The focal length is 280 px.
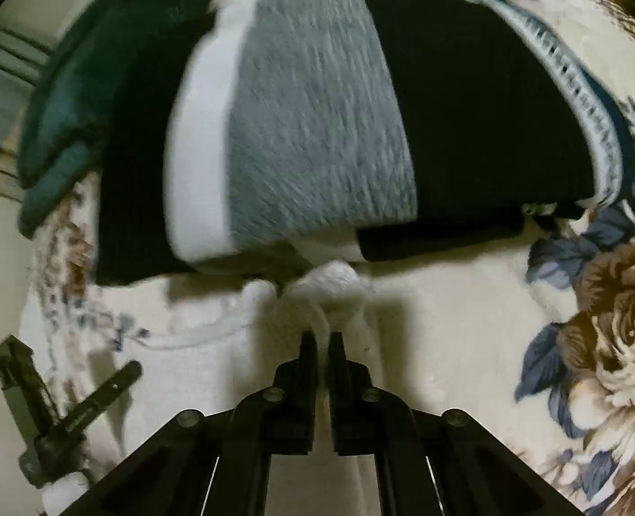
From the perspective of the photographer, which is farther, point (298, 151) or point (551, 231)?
point (551, 231)

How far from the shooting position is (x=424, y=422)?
0.06m

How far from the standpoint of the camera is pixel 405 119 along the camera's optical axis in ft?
0.29

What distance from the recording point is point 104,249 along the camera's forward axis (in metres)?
0.14

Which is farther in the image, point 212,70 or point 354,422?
point 212,70

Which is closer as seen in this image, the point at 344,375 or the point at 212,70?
the point at 344,375

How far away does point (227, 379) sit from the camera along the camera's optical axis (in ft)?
0.67

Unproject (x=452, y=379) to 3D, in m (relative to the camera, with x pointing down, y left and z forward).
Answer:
(0.074, -0.083, 0.143)

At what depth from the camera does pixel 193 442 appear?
53 millimetres

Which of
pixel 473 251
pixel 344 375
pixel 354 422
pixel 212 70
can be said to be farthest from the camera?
pixel 473 251

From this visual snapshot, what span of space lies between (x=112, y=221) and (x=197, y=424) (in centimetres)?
13.2

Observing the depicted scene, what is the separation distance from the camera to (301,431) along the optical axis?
0.06m

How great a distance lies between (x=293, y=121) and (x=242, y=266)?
0.09 meters

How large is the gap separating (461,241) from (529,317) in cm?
7.9

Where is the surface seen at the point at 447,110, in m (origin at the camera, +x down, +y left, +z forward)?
(-0.057, -0.049, 0.086)

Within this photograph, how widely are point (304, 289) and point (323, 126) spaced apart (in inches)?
3.48

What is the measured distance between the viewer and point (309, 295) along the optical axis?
15.2 cm

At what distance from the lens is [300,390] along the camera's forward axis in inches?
3.23

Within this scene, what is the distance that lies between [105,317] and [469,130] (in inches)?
17.41

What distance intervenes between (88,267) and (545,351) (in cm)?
58.6

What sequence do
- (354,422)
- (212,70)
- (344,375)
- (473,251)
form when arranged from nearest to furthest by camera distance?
(354,422)
(344,375)
(212,70)
(473,251)

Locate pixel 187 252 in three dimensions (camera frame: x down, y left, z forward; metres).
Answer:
(-0.003, 0.061, 0.119)

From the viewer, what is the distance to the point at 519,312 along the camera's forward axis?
0.441ft
